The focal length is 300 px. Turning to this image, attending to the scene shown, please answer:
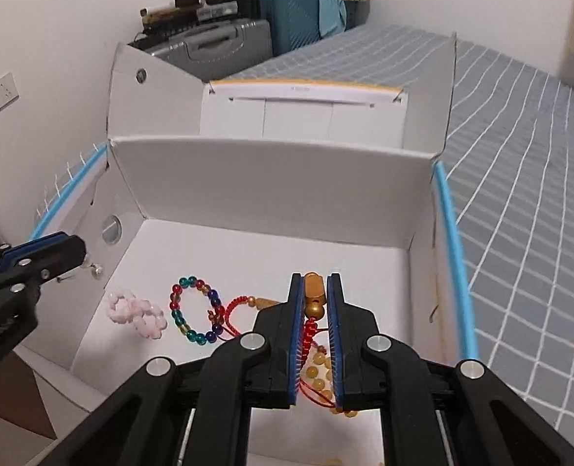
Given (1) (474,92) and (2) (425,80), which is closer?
(2) (425,80)

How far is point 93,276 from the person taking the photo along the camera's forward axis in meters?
0.278

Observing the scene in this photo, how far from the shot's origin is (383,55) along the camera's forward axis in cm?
79.1

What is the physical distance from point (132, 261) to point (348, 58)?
0.814 metres

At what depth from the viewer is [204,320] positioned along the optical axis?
0.267 meters

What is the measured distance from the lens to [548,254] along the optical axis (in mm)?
274

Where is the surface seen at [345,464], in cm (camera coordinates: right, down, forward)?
(3.8, 17.8, 17.6)

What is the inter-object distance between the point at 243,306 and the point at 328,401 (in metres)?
0.116

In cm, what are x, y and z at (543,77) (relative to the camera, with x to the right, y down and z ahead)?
(84.6, -50.8, 62.4)

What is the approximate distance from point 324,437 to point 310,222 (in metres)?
0.202

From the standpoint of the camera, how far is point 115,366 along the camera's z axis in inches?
9.43

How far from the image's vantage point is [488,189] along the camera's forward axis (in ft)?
1.205

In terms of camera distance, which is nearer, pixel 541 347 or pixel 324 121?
pixel 541 347

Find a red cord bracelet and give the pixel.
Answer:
[314, 295]

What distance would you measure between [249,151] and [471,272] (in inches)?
10.02

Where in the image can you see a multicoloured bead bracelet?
[194, 310]

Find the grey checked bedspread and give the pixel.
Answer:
(556, 210)

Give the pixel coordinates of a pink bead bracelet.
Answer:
(137, 312)

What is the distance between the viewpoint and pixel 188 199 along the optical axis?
1.041 ft

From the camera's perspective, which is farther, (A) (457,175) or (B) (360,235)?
(A) (457,175)

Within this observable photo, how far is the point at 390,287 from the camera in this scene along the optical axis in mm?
275
